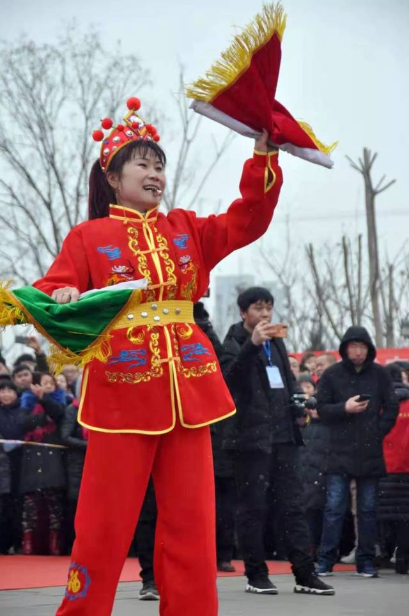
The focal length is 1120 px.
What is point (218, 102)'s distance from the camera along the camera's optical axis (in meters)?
4.36

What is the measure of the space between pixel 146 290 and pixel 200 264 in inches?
12.6

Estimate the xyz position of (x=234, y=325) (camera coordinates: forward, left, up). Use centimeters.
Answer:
(827, -22, -13)

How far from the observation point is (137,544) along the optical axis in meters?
6.99

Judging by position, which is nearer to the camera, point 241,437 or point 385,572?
point 241,437

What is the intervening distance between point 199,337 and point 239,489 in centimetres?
348

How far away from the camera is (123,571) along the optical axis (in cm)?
890

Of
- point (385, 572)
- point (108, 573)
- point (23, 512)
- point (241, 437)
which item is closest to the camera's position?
point (108, 573)

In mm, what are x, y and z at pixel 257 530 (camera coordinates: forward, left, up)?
(7555, -361, -1509)

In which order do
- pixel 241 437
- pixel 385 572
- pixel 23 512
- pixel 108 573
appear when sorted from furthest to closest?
pixel 23 512 → pixel 385 572 → pixel 241 437 → pixel 108 573

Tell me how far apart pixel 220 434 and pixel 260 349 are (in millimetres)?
1286

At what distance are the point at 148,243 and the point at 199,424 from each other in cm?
76

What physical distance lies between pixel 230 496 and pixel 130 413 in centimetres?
527

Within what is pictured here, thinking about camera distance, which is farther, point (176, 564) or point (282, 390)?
point (282, 390)

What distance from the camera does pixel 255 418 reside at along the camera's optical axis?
771 centimetres

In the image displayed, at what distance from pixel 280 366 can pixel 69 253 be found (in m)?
3.90

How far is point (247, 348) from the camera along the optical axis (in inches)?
299

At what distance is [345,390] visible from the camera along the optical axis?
8.84 m

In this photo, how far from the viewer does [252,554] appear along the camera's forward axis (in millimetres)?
7484

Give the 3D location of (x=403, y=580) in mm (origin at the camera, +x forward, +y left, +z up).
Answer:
(8312, -1484, -2032)

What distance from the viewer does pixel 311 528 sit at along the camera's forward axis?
10078 mm

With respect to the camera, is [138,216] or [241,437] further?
[241,437]

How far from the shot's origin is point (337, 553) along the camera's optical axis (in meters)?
9.32
